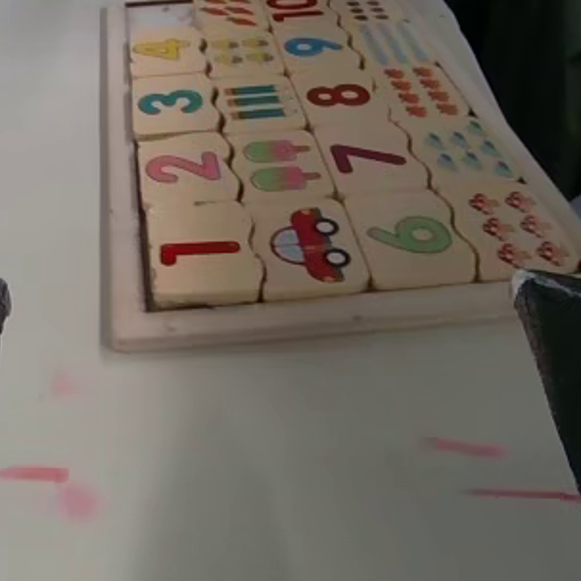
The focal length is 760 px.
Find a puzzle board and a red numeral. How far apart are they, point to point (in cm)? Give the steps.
Puzzle board: pixel (313, 179), depth ≈ 22.1 cm
Red numeral: pixel (185, 250), depth ≈ 19.9 cm
Offset across the image ≈ 4.2 cm
Depth offset = 22.1 − 19.9 = 2.2 cm
Distance = √(offset across the image² + depth offset²) = √(4.2² + 2.2²) = 4.7 cm
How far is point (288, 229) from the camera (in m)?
0.204
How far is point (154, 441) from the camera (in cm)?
15.9
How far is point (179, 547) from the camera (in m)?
0.141
